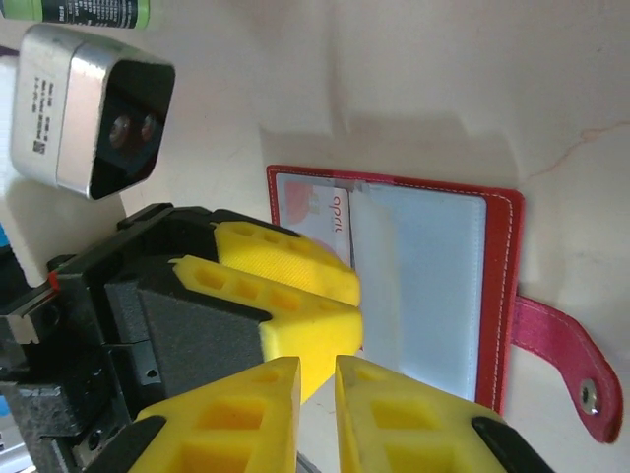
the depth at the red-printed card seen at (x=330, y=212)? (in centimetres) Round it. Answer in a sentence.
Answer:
The red-printed card seen at (x=330, y=212) appears at a camera distance of 21cm.
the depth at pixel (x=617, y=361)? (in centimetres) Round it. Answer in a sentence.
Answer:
Pixel (x=617, y=361) appears at a camera distance of 12cm.
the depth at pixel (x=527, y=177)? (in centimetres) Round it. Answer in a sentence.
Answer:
Pixel (x=527, y=177) appears at a camera distance of 13cm.
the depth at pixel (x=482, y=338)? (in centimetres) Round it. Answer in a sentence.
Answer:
Pixel (x=482, y=338) appears at a camera distance of 15cm.
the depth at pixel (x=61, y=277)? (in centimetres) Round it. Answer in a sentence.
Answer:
Pixel (x=61, y=277) appears at a camera distance of 11cm.
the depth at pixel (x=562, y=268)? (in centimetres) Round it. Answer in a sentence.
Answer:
Pixel (x=562, y=268) appears at a camera distance of 13cm.
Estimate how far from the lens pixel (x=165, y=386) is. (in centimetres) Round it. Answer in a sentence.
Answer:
By my estimate, pixel (x=165, y=386) is 12cm from the camera.
